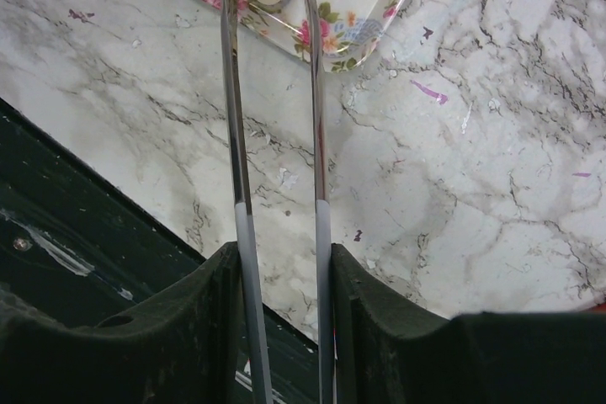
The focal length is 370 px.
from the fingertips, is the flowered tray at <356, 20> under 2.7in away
No.
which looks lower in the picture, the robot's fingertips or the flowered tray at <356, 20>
The robot's fingertips.
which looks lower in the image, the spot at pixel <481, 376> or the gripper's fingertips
The spot at pixel <481, 376>.
